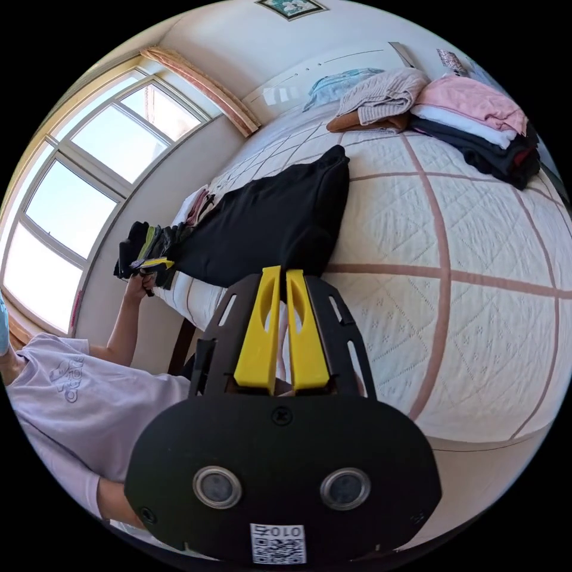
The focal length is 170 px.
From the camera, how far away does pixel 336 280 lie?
0.667ft

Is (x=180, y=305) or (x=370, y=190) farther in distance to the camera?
(x=180, y=305)

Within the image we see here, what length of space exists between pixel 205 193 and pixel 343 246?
31.18 inches

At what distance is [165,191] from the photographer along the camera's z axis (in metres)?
1.058

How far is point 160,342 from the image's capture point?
125.8cm

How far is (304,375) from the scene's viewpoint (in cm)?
6.2

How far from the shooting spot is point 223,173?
1068 millimetres

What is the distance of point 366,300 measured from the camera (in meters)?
0.172

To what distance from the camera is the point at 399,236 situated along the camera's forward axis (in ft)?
0.559

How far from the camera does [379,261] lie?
177mm

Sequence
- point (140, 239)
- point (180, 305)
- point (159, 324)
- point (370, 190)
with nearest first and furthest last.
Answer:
point (370, 190) → point (180, 305) → point (140, 239) → point (159, 324)

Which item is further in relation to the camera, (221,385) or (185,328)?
(185,328)

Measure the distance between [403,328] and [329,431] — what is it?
14.4cm

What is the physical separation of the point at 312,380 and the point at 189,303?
488mm

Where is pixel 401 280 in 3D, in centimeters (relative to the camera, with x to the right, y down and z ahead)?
(12.6, -1.2, 15.5)

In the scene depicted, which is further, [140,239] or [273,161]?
[140,239]

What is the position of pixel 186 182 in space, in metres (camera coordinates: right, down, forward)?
(-0.903, -0.993, 1.163)

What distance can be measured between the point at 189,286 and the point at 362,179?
1.730ft

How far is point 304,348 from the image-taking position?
0.234 ft

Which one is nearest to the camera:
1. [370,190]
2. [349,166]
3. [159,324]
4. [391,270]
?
[391,270]

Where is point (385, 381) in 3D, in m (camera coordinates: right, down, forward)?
(0.101, 0.090, 0.136)

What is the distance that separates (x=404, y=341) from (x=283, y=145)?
0.876 m

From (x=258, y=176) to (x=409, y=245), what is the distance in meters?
0.603
